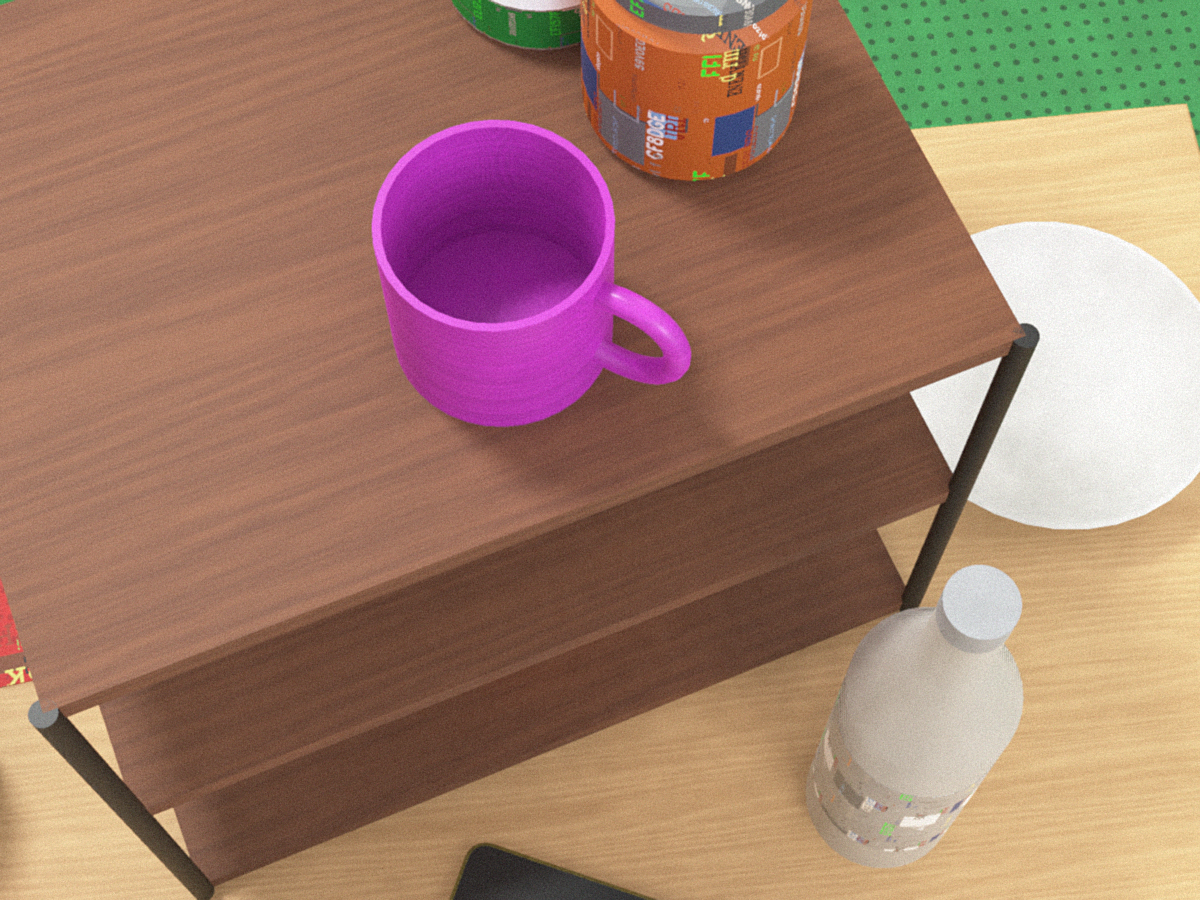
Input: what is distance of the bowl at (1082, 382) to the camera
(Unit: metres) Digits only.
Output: 1.121
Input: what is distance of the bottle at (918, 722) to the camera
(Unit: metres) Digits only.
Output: 0.827
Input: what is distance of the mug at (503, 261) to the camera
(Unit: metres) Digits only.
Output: 0.786
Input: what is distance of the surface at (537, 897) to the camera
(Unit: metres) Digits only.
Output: 1.002
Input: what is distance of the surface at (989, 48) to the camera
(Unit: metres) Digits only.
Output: 2.218
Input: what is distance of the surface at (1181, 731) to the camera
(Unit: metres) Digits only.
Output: 1.046
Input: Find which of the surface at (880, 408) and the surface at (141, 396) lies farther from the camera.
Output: surface at (880, 408)
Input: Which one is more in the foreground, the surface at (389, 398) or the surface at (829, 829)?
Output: surface at (389, 398)
